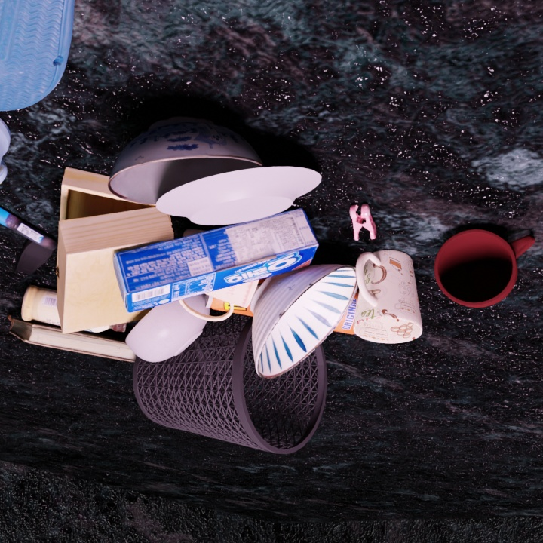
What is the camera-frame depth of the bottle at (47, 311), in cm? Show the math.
Opposite edges: (21, 305), (125, 324)
Physical size across the line of sight ≈ 16.7 cm
Size in the image = √((125 − 21)² + (324 − 305)²) = 106 px
Focal length ≈ 690 px
Distance from the camera = focal length × physical size ÷ size in the image = 690 × 16.7 ÷ 106 = 108.7 cm
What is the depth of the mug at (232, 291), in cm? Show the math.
Opposite edges: (200, 230), (200, 319)
Physical size across the line of sight ≈ 11.2 cm
Size in the image = 319 − 230 = 89 px
Distance from the camera = focal length × physical size ÷ size in the image = 690 × 11.2 ÷ 89 = 86.8 cm
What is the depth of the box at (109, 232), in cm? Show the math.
Opposite edges: (74, 168), (74, 332)
Physical size across the line of sight ≈ 20.8 cm
Size in the image = 332 − 168 = 164 px
Distance from the camera = focal length × physical size ÷ size in the image = 690 × 20.8 ÷ 164 = 87.5 cm
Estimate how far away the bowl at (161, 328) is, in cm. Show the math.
Opposite edges: (136, 356), (205, 296)
Physical size across the line of sight ≈ 13.0 cm
Size in the image = √((205 − 136)² + (356 − 296)²) = 91 px
Distance from the camera = focal length × physical size ÷ size in the image = 690 × 13.0 ÷ 91 = 98.6 cm
